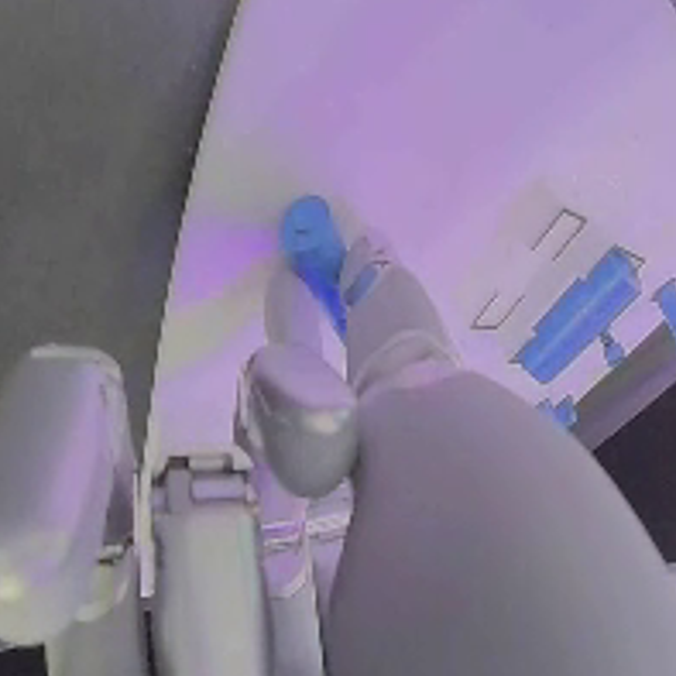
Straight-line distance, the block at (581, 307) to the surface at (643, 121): 6.4 centimetres.
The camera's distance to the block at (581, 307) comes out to 17.1 centimetres.
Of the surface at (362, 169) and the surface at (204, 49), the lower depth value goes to the surface at (204, 49).
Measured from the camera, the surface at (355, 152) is 11.6 centimetres away.
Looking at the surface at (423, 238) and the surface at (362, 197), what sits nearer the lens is the surface at (362, 197).
